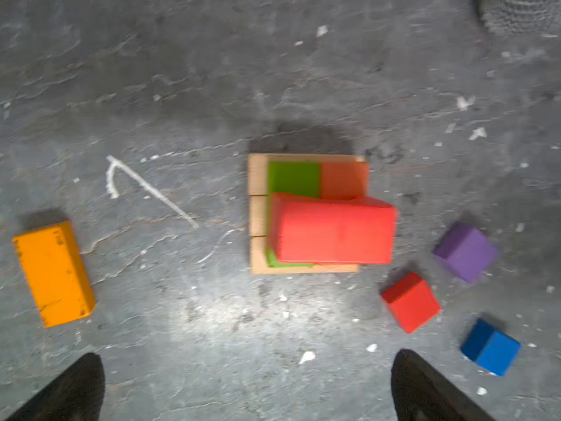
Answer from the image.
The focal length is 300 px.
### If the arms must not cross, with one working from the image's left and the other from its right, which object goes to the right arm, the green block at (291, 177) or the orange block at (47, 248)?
the green block

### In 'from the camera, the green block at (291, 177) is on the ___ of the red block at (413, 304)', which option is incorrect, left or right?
right

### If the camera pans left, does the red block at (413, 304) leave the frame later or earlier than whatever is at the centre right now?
earlier

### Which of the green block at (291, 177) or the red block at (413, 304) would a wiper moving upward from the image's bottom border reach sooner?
the red block

